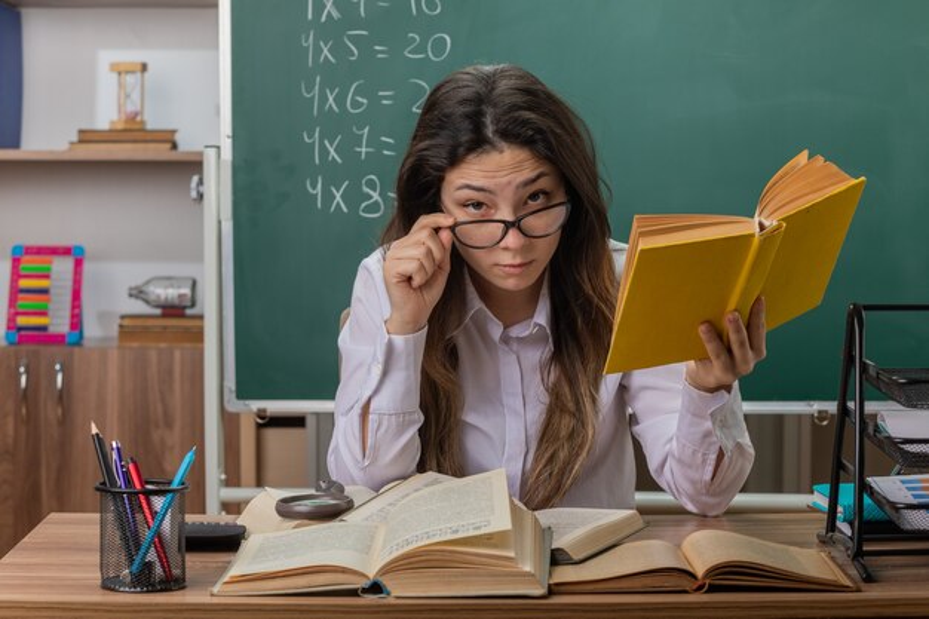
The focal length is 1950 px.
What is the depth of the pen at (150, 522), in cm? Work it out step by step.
Opposite edges: (130, 459), (169, 580)
Real size across the view ≈ 12.6 cm
Size in the image = √((169 − 130)² + (580 − 459)²) = 127 px
Distance from the camera = focal length × real size ÷ size in the image = 1950 × 12.6 ÷ 127 = 193.5 cm
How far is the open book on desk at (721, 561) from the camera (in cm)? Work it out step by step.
Opposite edges: (550, 571), (839, 567)
Real size across the view ≈ 28.7 cm
Size in the image = √((839 − 550)² + (571 − 567)²) = 289 px
Distance from the camera = focal length × real size ÷ size in the image = 1950 × 28.7 ÷ 289 = 193.7 cm
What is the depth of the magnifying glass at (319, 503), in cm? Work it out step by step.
Opposite edges: (278, 515), (346, 489)
Real size across the view ≈ 8.0 cm
Size in the image = √((346 − 278)² + (515 − 489)²) = 73 px
Distance from the camera = focal length × real size ÷ size in the image = 1950 × 8.0 ÷ 73 = 213.7 cm
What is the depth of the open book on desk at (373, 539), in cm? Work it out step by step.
Opposite edges: (237, 552), (550, 550)
Real size across the view ≈ 30.6 cm
Size in the image = √((550 − 237)² + (552 − 550)²) = 313 px
Distance from the camera = focal length × real size ÷ size in the image = 1950 × 30.6 ÷ 313 = 190.6 cm
